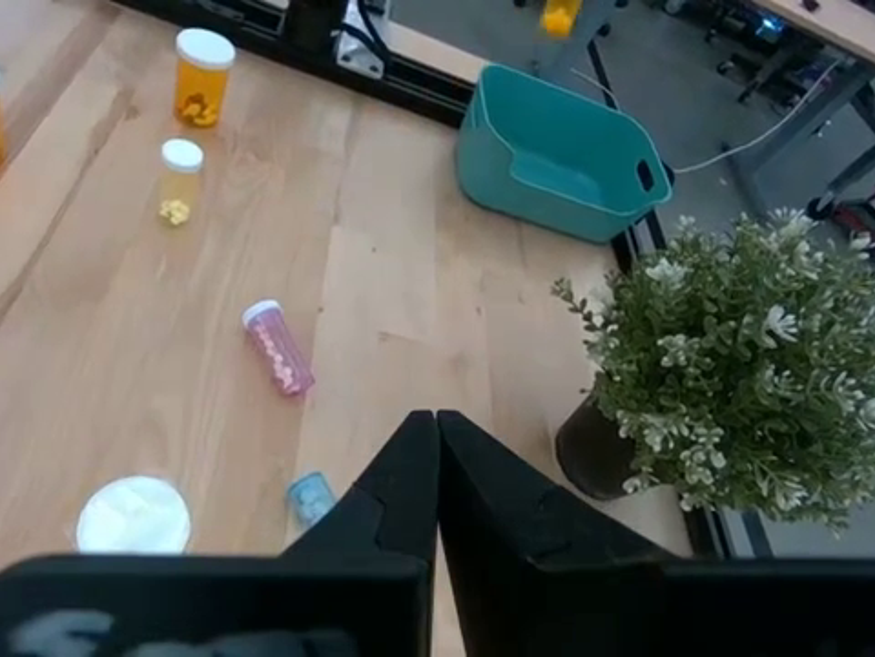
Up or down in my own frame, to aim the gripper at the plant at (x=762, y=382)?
down
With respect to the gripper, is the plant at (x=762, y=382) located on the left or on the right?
right
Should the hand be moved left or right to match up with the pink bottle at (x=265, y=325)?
left
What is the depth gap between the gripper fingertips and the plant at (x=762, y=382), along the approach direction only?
157 millimeters
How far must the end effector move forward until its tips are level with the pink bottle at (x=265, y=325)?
271 millimeters
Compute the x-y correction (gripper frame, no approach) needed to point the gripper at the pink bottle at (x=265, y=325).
83 millimeters to the left / 77 millimeters down
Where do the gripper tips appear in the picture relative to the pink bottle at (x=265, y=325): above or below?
below
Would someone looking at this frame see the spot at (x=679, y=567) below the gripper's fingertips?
yes
